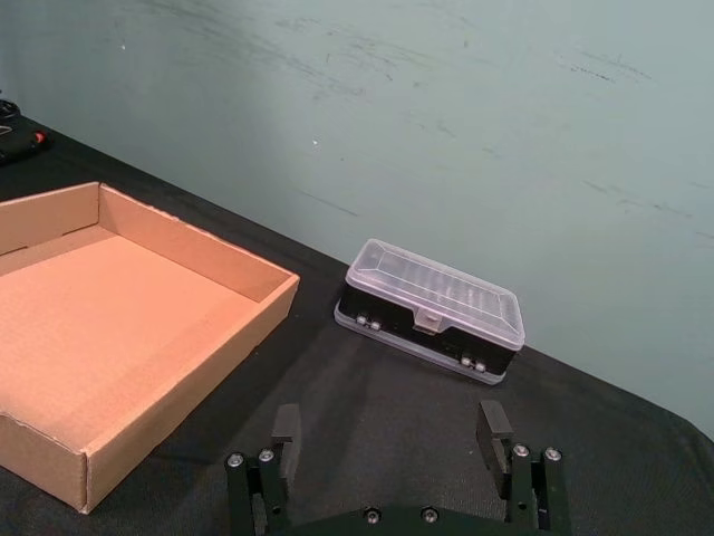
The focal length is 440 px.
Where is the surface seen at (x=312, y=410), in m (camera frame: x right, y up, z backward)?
(-0.028, -0.093, -0.288)

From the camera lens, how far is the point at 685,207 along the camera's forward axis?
0.575m

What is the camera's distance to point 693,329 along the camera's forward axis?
24.61 inches

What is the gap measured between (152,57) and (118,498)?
78.1 cm

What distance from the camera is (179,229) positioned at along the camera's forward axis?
36.5cm

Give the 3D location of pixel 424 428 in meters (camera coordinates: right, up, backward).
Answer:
(0.048, -0.111, -0.306)

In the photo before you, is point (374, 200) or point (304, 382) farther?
point (374, 200)

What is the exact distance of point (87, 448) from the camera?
6.91 inches

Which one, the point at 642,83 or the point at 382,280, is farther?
the point at 642,83

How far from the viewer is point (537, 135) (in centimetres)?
60.6

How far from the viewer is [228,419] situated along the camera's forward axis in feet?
0.857

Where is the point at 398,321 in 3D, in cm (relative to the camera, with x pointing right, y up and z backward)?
(3.5, -4.3, -36.6)

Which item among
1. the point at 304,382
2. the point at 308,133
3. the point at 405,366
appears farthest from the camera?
the point at 308,133

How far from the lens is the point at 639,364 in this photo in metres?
0.669

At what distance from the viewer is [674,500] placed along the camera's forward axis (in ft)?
1.064

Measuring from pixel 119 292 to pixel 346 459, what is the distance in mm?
204

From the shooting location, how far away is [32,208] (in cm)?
32.5

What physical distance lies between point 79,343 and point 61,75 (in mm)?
822

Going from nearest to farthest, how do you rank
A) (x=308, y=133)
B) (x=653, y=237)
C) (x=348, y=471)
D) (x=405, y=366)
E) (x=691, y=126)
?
(x=348, y=471) → (x=405, y=366) → (x=691, y=126) → (x=653, y=237) → (x=308, y=133)

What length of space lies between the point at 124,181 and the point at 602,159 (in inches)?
23.59

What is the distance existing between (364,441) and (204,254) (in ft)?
0.654

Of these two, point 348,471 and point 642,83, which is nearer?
point 348,471

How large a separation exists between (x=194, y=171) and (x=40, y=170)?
0.390m
